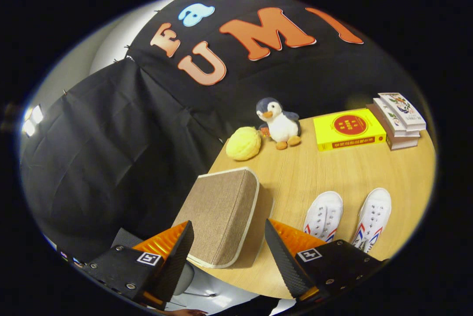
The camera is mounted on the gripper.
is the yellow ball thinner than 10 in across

Yes

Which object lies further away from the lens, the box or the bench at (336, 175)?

bench

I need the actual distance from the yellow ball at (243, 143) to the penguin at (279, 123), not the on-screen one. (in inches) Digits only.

7.1

